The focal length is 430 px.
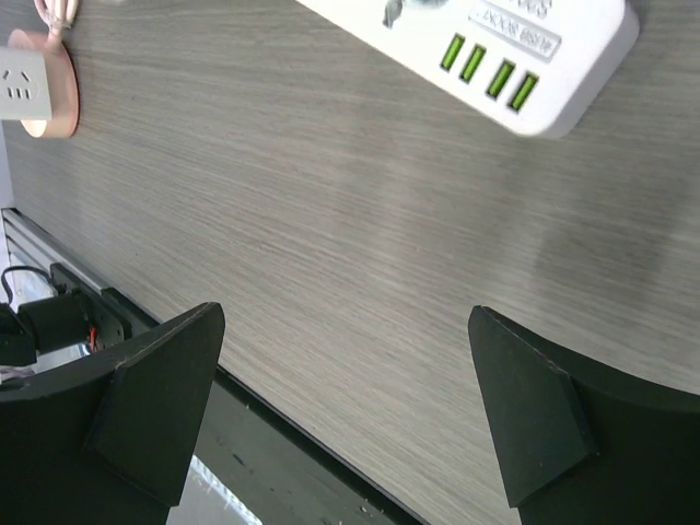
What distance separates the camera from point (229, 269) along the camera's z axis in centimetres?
32.7

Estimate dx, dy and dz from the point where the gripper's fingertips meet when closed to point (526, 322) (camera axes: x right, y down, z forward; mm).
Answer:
(82, 9, 43)

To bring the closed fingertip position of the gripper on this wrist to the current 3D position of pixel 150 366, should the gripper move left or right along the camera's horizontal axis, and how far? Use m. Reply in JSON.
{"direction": "left", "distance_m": 0.043}

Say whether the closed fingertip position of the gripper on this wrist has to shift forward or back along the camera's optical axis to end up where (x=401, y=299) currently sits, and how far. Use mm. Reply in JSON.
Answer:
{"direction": "forward", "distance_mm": 83}

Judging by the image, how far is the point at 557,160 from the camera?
0.559 ft

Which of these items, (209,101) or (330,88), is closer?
(330,88)

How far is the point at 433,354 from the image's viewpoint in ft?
0.747

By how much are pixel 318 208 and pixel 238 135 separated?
83mm

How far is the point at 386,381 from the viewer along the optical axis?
252 millimetres

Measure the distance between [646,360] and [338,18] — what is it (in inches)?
7.45

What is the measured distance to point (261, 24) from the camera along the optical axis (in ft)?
0.830

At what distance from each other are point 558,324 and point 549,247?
3.4 centimetres

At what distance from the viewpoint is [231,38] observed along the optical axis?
27.1cm

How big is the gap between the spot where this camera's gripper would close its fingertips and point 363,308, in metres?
0.103

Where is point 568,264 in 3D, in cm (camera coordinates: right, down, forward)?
(9.0, 0.1, 17.6)

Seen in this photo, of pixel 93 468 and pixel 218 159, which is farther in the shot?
pixel 218 159

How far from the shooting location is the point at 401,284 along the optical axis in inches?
9.08

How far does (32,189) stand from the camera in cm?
57.3

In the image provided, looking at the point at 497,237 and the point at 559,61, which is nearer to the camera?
the point at 559,61

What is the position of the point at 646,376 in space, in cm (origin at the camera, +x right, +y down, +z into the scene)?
(11.6, 4.5, 16.7)

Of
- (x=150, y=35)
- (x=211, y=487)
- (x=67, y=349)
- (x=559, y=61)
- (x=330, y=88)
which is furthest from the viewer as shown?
(x=67, y=349)

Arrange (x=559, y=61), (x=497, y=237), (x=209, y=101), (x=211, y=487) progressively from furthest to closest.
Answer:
1. (x=211, y=487)
2. (x=209, y=101)
3. (x=497, y=237)
4. (x=559, y=61)

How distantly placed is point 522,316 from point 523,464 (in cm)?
10.2

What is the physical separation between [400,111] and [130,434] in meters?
0.177

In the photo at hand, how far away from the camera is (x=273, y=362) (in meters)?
0.318

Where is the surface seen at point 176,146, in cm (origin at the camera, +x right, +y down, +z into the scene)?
(-13.8, -9.1, 33.5)

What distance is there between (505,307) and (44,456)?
0.178 meters
